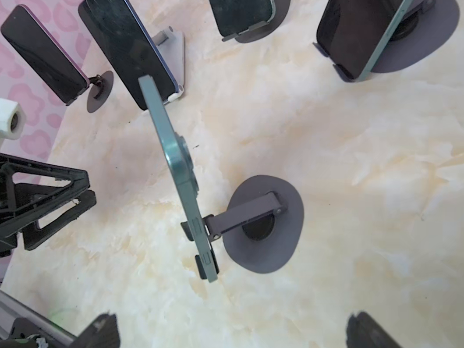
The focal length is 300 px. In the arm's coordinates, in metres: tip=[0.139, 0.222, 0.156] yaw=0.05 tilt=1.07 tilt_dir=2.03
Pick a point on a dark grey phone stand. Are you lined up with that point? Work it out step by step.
Dark grey phone stand: at (260, 224)
Going straight down, the gripper lands at: (356, 324)
Error right in the image ~ -0.067 m
Error up in the image ~ 0.076 m
Image right, in the arm's axes = (cos(yaw), sin(yaw)) = (cos(0.05), sin(0.05)) = (0.999, 0.050)
Image up, in the arm's axes = (-sin(yaw), cos(yaw)) = (-0.050, 0.999)
Move = error right * image right + error up * image up = -0.067 * (0.999, 0.050) + 0.076 * (-0.050, 0.999) = (-0.071, 0.073) m
New position = tip + move = (0.139, 0.222) + (-0.071, 0.073) = (0.068, 0.295) m
Distance to move = sqrt((-0.071)**2 + 0.073**2) = 0.102 m
Lined up (within 0.02 m)? 0.102 >= 0.02, so no
